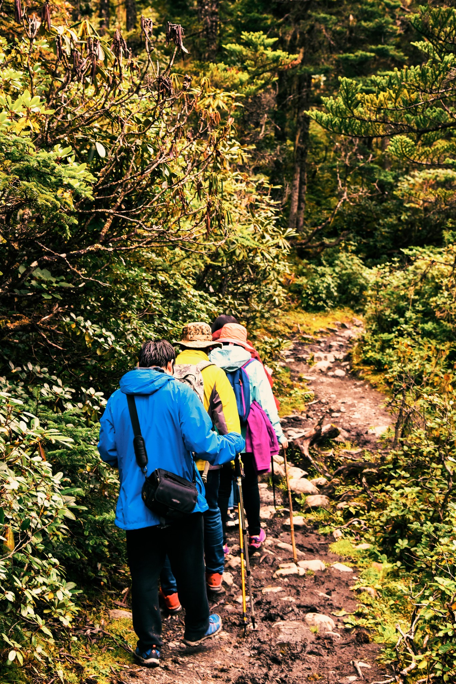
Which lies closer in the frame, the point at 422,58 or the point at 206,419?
the point at 206,419

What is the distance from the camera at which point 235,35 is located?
62.1 ft

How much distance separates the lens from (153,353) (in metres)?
3.44

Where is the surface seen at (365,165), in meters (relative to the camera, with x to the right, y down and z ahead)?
(5.39, -6.88, 20.05)

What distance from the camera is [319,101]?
851 inches

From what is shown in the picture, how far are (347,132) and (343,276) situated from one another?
905 centimetres

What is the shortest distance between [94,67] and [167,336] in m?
3.14

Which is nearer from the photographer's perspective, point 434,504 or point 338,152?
point 434,504

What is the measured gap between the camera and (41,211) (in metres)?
3.48

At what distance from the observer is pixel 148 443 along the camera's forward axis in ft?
10.8

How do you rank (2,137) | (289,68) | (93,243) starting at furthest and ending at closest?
(289,68), (93,243), (2,137)

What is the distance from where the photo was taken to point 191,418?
3.36m

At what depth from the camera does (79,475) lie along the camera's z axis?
13.1 feet

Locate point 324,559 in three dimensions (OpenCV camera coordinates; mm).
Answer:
(1037, 2341, 5512)

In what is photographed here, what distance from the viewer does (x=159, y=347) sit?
3.49m

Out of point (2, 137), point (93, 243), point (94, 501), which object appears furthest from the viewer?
point (93, 243)

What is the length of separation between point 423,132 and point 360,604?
6.24 meters

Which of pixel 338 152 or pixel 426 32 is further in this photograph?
pixel 338 152

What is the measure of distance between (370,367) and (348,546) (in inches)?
243

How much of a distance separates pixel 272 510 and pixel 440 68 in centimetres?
608

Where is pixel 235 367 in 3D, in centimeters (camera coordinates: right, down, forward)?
(7, 25, 487)

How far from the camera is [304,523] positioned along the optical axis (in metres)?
6.25

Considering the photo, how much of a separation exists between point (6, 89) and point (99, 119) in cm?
82
